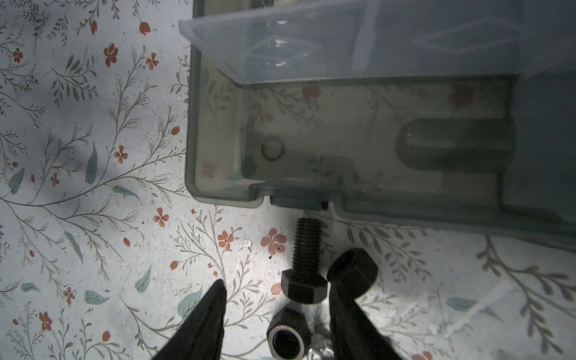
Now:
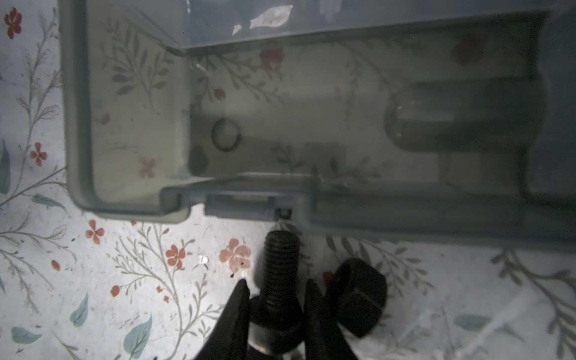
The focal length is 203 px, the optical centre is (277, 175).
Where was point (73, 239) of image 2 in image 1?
[143, 222]
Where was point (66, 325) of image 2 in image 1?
[131, 291]
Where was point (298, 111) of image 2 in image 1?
[330, 134]
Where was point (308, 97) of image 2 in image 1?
[338, 124]
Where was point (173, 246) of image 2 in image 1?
[224, 231]
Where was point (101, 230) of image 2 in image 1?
[166, 216]
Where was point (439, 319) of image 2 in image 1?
[434, 301]
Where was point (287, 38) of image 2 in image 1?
[324, 80]
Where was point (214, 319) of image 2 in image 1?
[253, 291]
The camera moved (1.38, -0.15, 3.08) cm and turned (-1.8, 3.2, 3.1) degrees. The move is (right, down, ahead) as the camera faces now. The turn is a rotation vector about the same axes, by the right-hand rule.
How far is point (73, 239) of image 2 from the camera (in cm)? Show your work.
Match in image 1: (143, 222)
Lens distortion: small
Corrected for the turn = (143, 222) rotated by (1.8, -3.2, -3.1) degrees = (130, 225)
Disparity in x = 130 - 73 = 57 px
Pixels from centre = 130 - 277 = -147 px
Depth = (focal length * move right - pixels from centre * move ahead) / disparity = (203 * 1.38 - (-147) * 3.08) / 57 = (280.14 - (-452.76)) / 57 = 732.9 / 57 = 12.9 cm
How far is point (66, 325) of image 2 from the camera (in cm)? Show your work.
Match in image 1: (131, 291)
Lens distortion: small, but non-square pixels can throw off triangulation
Depth: about 13.5 cm
